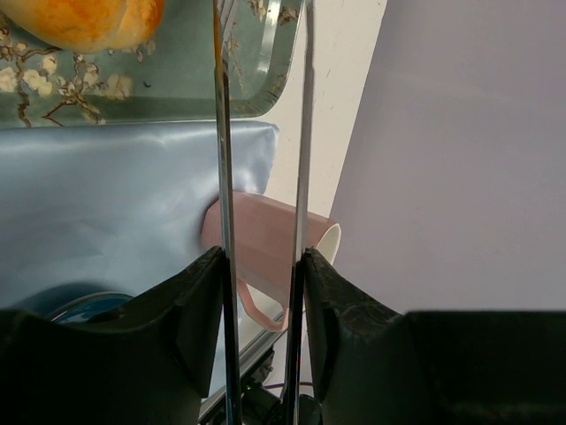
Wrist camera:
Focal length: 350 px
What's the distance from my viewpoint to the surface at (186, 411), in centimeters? Approximately 8.6 cm
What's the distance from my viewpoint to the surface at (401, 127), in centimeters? Approximately 62.2 cm
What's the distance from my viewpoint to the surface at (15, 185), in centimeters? Approximately 16.7 cm
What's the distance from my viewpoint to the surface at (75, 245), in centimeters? Approximately 21.1 cm
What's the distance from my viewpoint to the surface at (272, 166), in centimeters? Approximately 39.8 cm
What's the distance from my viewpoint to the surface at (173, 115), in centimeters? Approximately 23.8 cm
